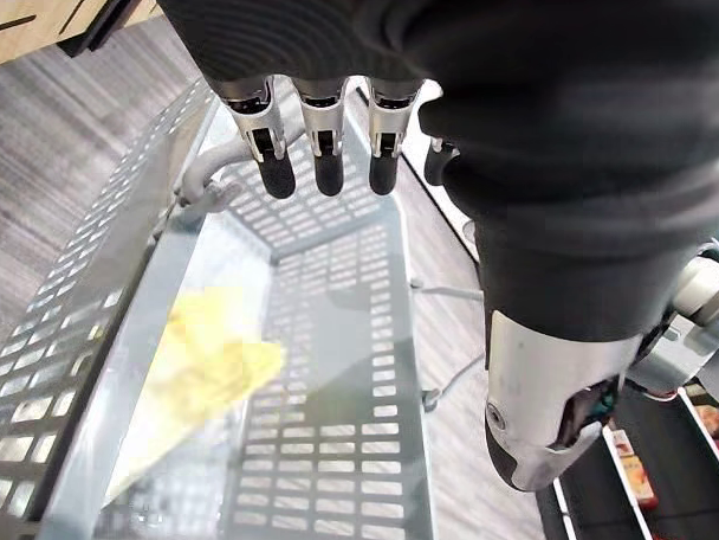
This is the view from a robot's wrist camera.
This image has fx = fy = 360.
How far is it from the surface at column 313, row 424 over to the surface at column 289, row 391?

47 mm.

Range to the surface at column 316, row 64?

87 mm.

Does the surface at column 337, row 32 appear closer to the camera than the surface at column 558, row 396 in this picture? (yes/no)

Yes.

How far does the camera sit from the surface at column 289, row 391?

364 mm.

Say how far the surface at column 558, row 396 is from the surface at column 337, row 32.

108 mm.

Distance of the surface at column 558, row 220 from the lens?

62 mm.

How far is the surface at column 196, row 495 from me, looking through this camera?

308 mm.

